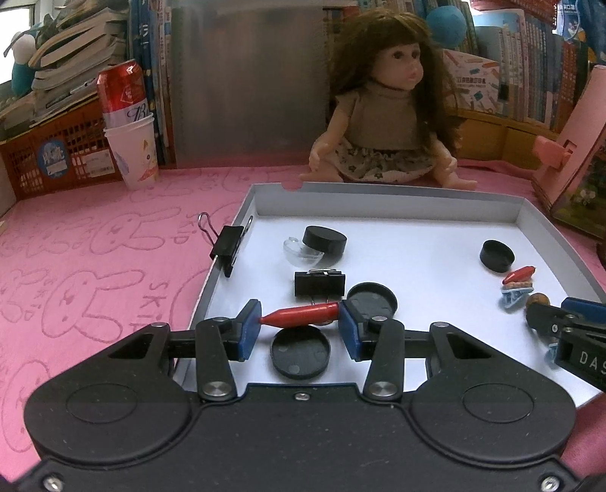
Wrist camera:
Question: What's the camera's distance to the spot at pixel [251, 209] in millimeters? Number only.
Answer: 254

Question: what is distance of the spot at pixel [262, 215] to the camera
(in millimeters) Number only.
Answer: 273

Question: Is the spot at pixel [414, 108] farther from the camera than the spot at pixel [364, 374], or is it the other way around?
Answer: spot at pixel [414, 108]

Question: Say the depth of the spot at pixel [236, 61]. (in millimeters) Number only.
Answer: 344

